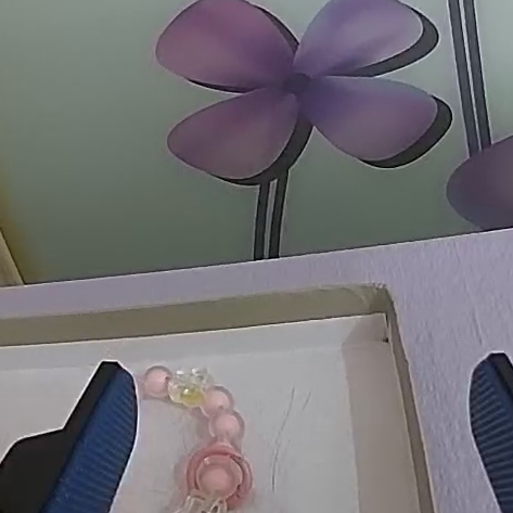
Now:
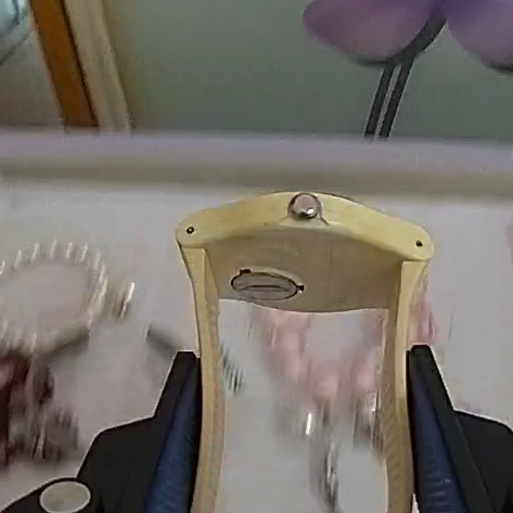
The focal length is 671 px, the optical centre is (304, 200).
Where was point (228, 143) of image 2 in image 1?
[54, 292]
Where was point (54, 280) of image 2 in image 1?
out of view
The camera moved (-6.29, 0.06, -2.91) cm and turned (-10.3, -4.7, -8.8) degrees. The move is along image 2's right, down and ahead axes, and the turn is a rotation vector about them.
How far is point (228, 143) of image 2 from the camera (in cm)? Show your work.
Match in image 1: (54, 292)
Lens distortion: too large to triangulate
Depth ≈ 37.8 cm
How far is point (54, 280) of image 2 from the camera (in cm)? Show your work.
Match in image 1: out of view, so can't triangulate
Depth ≈ 30.0 cm
